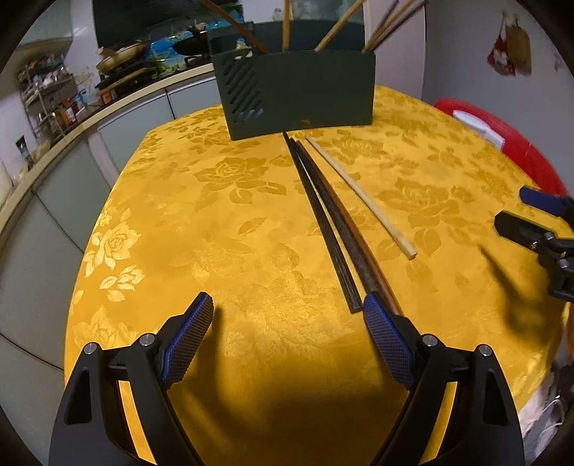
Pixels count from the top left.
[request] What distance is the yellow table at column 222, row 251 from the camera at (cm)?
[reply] It's about 15.6 centimetres away.
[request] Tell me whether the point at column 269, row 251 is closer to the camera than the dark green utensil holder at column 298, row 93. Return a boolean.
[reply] true
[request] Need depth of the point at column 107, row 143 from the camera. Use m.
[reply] It's about 0.680 metres away.
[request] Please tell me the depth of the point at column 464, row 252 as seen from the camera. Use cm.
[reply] I'd say 13.0 centimetres.
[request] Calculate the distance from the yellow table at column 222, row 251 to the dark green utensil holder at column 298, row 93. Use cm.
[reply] Close to 22.0 centimetres.
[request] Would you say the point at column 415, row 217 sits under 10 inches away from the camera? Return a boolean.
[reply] true
